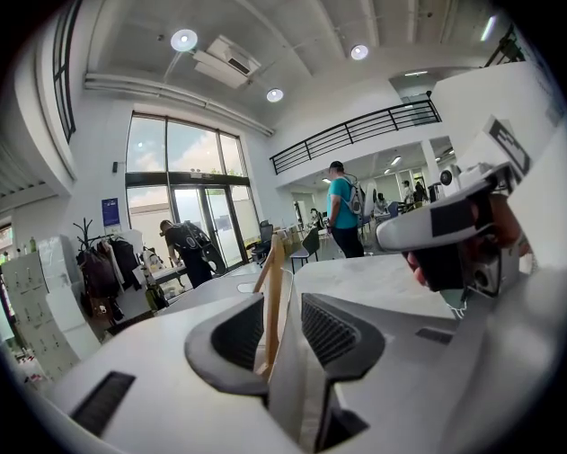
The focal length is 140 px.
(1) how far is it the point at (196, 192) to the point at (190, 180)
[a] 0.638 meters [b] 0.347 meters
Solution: [b]
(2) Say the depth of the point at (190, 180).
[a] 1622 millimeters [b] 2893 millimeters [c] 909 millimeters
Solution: [b]
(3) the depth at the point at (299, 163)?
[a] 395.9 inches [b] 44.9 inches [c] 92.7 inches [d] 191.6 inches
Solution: [d]
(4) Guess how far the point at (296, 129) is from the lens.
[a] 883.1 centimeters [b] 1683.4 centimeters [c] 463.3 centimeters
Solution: [c]
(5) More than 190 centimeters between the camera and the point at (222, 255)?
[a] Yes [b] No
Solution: [a]
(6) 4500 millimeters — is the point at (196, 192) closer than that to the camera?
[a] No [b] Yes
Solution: [b]
